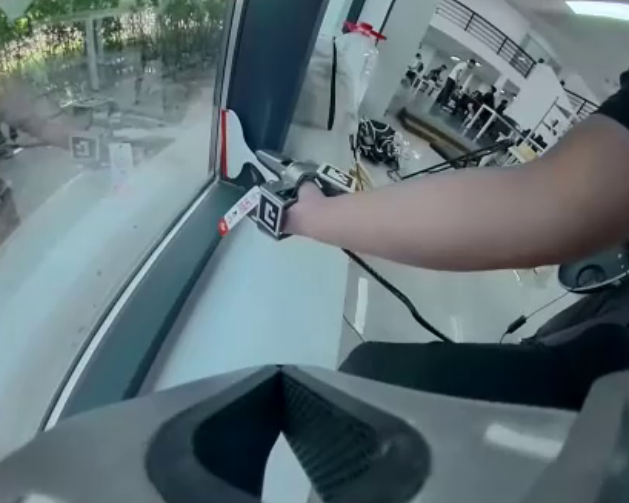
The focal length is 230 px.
Q: Of the squeegee near (231, 143) and the point at (371, 106), which one is farther from the camera? Reply in plain English.
A: The point at (371, 106) is further.
Q: Of the point at (391, 162) and the point at (243, 79), which one is farther from the camera? Reply in plain English.
A: The point at (391, 162) is further.
Q: Of the point at (99, 394) and the point at (376, 109), which one is farther from the camera? Reply in plain English.
A: The point at (376, 109) is further.
Q: Of the point at (116, 388) and the point at (345, 76), which one is farther from the camera? Reply in plain English.
A: The point at (345, 76) is further.
